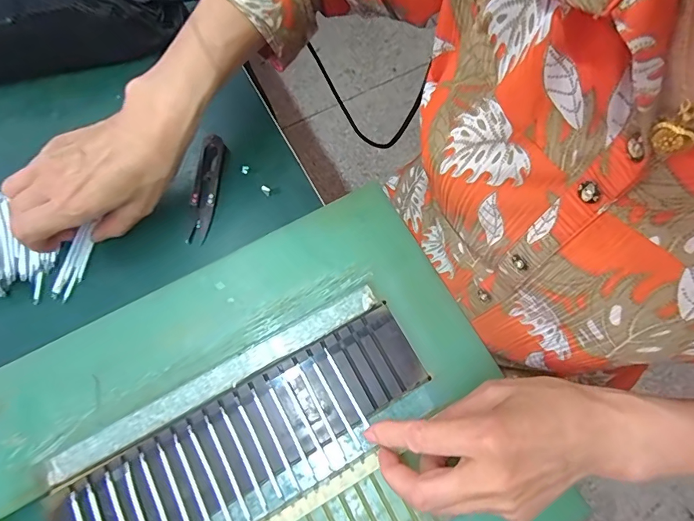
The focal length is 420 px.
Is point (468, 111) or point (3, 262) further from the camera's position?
point (3, 262)

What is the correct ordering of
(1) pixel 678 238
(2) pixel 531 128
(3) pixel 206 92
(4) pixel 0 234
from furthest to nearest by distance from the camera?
1. (4) pixel 0 234
2. (3) pixel 206 92
3. (2) pixel 531 128
4. (1) pixel 678 238

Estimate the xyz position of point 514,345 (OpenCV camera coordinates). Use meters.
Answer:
(0.141, 0.072, 0.341)

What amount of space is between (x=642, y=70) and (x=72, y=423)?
39.9 centimetres

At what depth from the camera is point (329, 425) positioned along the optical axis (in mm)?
305

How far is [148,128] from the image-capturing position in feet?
1.049

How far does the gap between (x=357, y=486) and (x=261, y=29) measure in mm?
352

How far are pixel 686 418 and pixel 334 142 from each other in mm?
1175

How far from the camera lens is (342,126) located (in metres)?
1.310

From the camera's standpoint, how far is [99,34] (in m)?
0.407

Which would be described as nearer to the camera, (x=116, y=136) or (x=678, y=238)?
(x=678, y=238)

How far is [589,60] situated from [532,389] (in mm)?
179

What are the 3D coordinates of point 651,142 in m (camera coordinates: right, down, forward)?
(0.133, -0.052, 0.171)

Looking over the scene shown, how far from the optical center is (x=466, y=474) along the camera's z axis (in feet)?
0.737

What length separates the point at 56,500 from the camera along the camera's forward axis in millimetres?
303

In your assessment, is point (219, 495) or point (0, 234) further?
point (0, 234)

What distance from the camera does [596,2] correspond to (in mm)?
156

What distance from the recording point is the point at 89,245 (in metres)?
0.369

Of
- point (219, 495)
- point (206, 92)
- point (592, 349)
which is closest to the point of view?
point (592, 349)

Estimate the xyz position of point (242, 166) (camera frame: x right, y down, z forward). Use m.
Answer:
(-0.093, -0.085, 0.391)

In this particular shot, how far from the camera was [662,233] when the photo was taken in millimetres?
197

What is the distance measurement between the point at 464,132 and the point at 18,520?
1.280 ft

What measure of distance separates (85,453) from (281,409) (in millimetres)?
137
